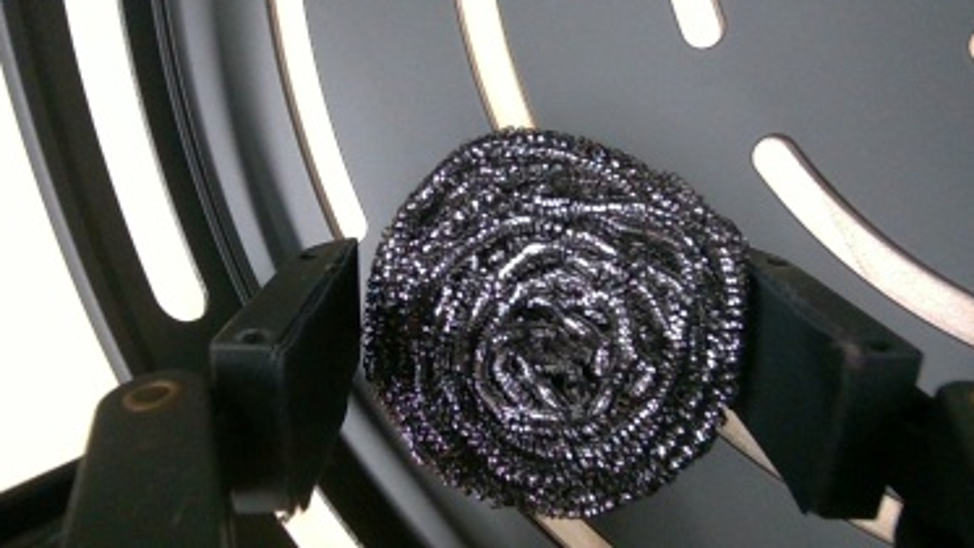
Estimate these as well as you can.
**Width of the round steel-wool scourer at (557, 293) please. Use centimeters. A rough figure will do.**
5

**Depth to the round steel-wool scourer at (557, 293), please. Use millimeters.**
67

